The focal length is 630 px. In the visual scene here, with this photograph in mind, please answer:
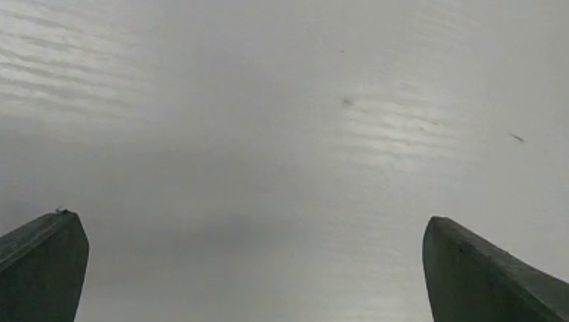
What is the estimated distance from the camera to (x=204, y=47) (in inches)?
8.55

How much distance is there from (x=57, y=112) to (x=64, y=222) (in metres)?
0.07

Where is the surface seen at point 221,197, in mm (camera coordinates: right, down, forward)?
(-22, 13, 223)

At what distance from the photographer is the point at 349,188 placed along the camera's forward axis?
9.66 inches

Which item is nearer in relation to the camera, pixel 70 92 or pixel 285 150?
pixel 70 92

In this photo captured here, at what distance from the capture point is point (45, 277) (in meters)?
0.12

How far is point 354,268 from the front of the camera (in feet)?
0.81

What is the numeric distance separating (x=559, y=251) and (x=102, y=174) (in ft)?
0.70

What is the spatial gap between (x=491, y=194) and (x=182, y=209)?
0.455 ft

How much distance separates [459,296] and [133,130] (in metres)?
0.13

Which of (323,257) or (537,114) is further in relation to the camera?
(537,114)

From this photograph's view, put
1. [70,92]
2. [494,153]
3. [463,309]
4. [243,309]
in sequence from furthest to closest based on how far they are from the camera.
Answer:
[494,153] > [243,309] > [70,92] > [463,309]

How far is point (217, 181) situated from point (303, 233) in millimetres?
40

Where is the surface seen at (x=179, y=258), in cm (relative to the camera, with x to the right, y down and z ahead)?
(-3.6, 3.4, 21.7)

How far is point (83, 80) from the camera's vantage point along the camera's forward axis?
0.20 m

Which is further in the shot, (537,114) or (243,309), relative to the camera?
(537,114)

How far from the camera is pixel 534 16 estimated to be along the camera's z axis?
28.2 centimetres

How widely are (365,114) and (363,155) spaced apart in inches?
0.63

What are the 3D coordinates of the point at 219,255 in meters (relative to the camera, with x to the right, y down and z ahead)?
(-0.023, 0.033, 0.223)

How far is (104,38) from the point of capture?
0.20 metres

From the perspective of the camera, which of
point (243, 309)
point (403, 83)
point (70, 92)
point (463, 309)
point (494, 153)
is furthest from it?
point (494, 153)

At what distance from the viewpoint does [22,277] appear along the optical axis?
112mm

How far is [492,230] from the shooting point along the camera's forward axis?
0.28 m
